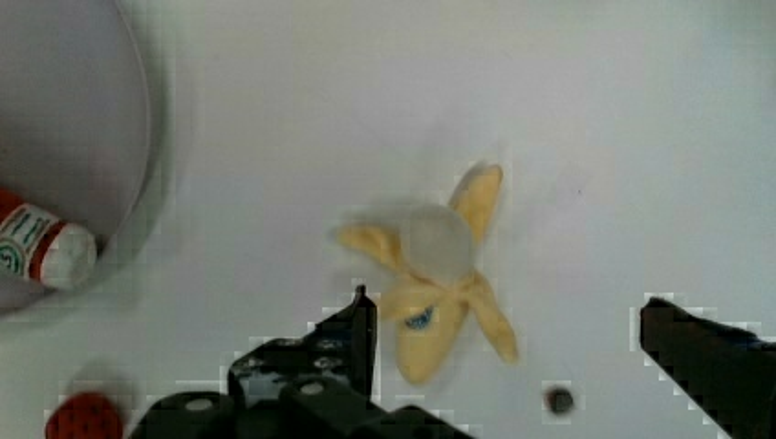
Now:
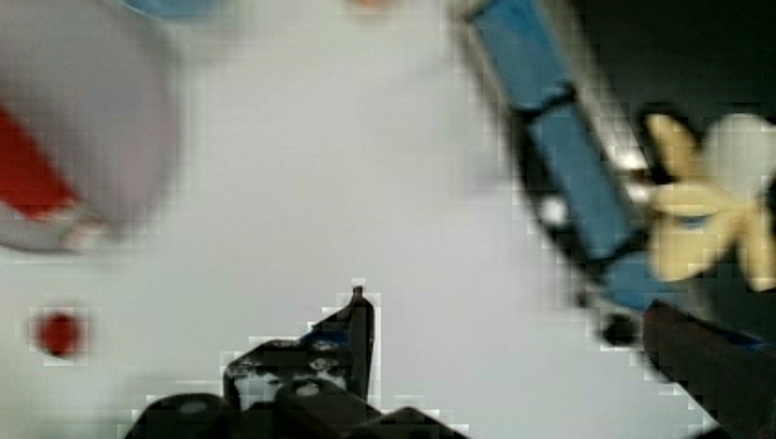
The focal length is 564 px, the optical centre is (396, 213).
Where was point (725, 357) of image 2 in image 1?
on the gripper
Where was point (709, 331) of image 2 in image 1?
on the gripper
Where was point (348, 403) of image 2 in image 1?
on the gripper
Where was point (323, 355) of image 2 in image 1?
on the gripper
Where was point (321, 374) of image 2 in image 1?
on the gripper
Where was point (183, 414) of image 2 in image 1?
on the gripper
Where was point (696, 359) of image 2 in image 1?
on the gripper
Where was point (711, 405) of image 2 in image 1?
on the gripper
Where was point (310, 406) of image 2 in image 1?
on the gripper
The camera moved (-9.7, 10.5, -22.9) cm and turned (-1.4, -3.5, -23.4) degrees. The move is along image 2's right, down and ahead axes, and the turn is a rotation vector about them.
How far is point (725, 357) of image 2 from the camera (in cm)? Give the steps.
Same point in image 1: it moves with the camera, so can't triangulate
Depth by eye ≈ 12.9 cm
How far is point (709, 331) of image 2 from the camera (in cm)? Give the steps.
Same point in image 1: it moves with the camera, so can't triangulate
Depth by eye ≈ 13.8 cm
